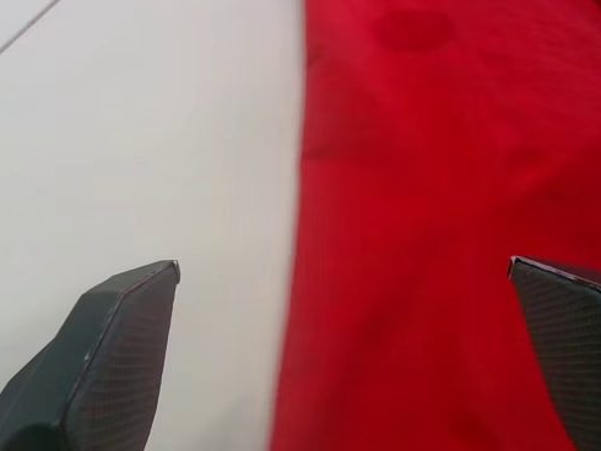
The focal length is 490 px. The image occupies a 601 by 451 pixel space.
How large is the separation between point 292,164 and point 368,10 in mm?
117

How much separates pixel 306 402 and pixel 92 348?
0.073 meters

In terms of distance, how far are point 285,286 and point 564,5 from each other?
220 mm

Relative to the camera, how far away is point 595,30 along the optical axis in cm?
23.7

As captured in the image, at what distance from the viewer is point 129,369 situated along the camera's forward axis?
69 millimetres

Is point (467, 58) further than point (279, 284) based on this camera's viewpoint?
Yes

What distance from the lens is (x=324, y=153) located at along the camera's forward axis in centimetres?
19.2

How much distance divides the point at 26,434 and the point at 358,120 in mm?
173

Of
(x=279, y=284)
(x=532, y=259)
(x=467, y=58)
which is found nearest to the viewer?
(x=532, y=259)

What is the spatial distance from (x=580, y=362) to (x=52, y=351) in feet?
0.258

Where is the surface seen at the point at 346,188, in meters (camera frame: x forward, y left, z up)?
(0.178, -0.017, 0.014)

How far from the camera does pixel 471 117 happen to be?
20.2 cm

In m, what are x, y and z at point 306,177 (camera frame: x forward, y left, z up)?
(0.186, -0.002, 0.018)

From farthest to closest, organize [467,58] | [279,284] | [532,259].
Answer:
[467,58] → [279,284] → [532,259]

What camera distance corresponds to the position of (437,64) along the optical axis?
22.6 cm

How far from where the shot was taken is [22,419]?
54 mm

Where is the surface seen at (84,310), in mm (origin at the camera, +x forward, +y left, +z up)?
(70, 32, -13)

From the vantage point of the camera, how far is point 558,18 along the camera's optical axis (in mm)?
246

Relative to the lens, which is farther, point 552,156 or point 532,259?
point 552,156

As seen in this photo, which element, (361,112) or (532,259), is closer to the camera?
(532,259)

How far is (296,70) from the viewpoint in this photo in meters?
0.238

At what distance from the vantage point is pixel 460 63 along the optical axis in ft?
0.743

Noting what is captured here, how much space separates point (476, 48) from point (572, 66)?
0.141ft
